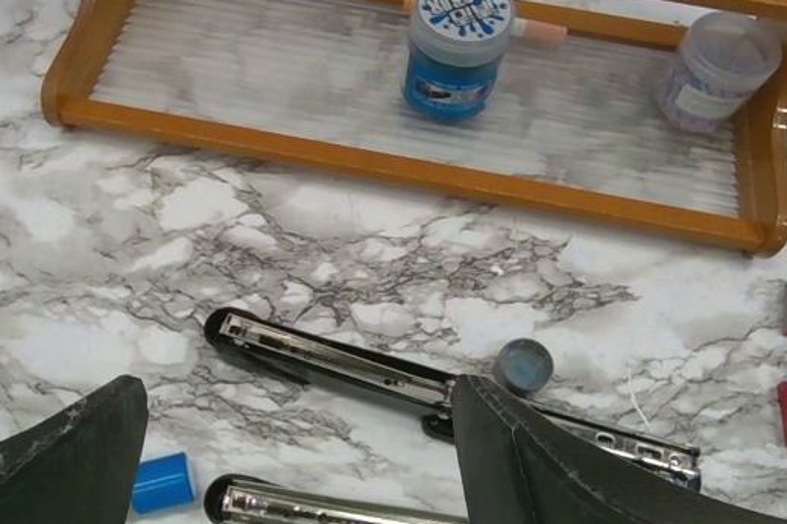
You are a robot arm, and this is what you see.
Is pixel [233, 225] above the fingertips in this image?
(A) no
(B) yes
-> B
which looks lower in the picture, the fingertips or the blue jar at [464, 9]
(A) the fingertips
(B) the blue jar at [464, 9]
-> A
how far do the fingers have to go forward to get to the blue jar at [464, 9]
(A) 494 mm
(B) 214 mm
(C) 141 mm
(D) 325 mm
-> D
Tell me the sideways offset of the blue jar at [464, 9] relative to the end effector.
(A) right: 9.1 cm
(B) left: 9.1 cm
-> A
